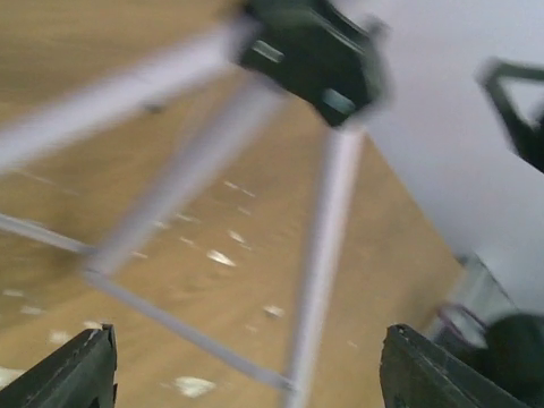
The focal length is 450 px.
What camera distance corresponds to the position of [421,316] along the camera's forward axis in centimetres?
57.7

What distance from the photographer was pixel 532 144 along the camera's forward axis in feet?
0.998

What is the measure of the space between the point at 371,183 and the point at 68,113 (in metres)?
0.564

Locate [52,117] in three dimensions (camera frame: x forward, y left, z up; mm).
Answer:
(146, 75, 30)

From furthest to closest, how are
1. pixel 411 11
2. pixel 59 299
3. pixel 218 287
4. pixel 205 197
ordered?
1. pixel 411 11
2. pixel 205 197
3. pixel 218 287
4. pixel 59 299

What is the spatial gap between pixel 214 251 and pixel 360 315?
0.193 m

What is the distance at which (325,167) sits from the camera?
0.572ft

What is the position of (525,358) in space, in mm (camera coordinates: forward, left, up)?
(423, -232, -142)

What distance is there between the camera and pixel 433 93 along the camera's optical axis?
0.711 metres

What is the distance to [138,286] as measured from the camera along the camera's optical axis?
345 millimetres

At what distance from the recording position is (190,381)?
0.335 meters

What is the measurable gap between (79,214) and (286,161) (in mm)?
279

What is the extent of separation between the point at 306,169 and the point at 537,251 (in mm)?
405

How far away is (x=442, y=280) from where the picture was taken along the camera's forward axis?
0.656 meters

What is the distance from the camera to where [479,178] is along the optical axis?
71.3 cm

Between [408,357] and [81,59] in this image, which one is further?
[81,59]

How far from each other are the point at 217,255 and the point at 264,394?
12.6cm

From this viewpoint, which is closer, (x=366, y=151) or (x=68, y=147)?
(x=68, y=147)

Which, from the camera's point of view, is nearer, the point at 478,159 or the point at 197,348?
the point at 197,348

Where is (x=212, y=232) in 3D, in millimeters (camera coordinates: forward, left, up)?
(421, 57, -27)

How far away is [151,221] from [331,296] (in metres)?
0.294

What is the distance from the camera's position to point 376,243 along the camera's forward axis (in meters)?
0.594

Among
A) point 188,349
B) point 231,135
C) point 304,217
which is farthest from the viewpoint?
point 304,217
